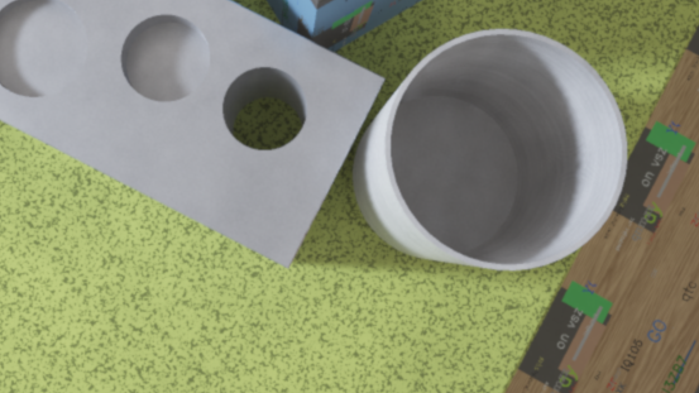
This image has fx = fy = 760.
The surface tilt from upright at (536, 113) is 0 degrees.
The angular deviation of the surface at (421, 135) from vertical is 90 degrees.
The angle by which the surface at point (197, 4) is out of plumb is 90 degrees.
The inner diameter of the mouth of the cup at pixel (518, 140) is 7 cm.
